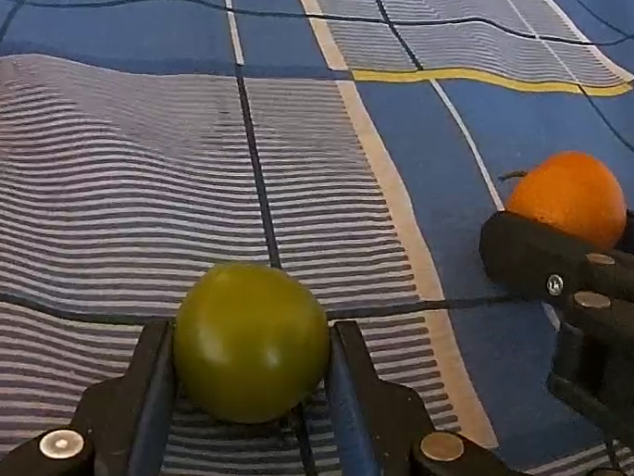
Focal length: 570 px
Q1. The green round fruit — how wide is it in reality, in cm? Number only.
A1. 3.1

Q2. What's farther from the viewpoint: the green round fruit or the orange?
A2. orange

